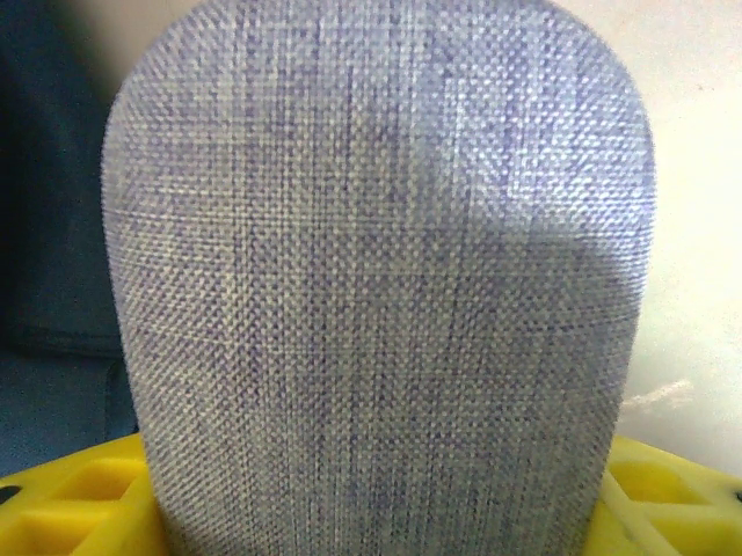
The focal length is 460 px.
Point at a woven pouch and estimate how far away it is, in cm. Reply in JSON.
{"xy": [371, 291], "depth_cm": 4.9}
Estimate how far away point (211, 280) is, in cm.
5.0
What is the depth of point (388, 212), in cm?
4.8
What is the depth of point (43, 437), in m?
0.144
